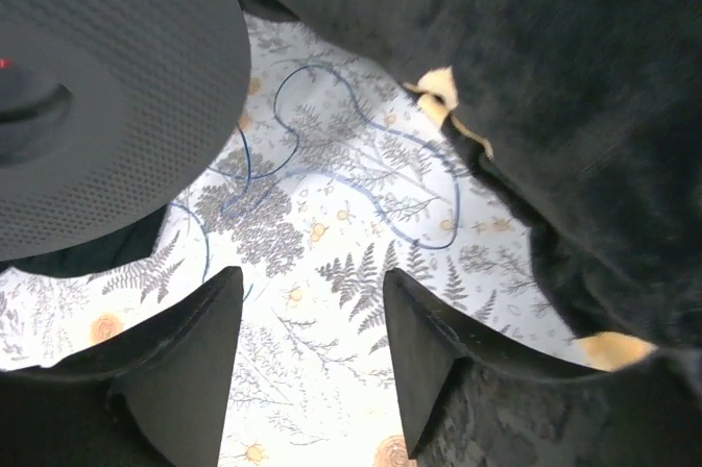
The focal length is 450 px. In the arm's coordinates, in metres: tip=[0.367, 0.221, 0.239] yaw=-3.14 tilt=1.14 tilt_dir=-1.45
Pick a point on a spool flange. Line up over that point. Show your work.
Spool flange: at (47, 103)
Where the gripper would land: (389, 313)
Error right in the picture: about -0.099 m
Error up in the picture: about 0.067 m
Picture right, in the arm's axes = (cos(yaw), sin(yaw)) = (cos(-3.14), sin(-3.14)) = (-1.000, -0.002)
Picture up, in the arm's axes = (-sin(yaw), cos(yaw)) = (0.002, -1.000)
Move = error right * picture right + error up * picture up = -0.099 * (-1.000, -0.002) + 0.067 * (0.002, -1.000) = (0.099, -0.067) m
Target = tip + move = (0.367, 0.221) + (0.099, -0.067) = (0.466, 0.154) m
Length of the move = sqrt(0.099^2 + (-0.067)^2) = 0.120 m
Lined up to begin with (within 0.02 m)? 0.120 >= 0.02, so no
